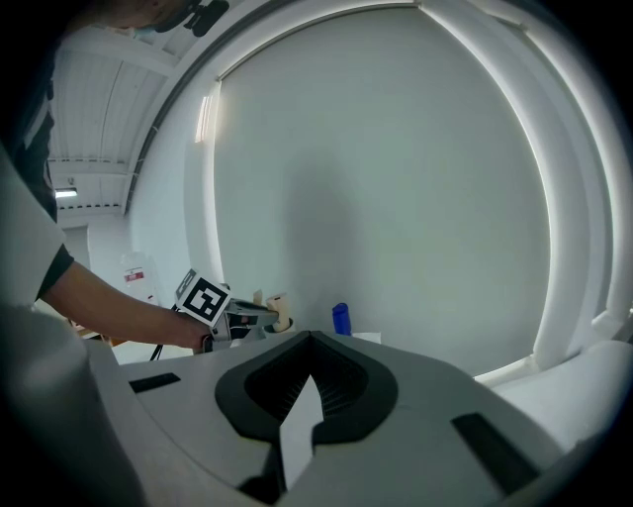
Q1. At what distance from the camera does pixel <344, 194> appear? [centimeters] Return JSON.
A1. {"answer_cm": 46.1}

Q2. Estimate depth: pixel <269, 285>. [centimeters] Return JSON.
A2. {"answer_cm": 59.6}

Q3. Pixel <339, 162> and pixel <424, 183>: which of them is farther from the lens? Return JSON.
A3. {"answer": "pixel <339, 162>"}

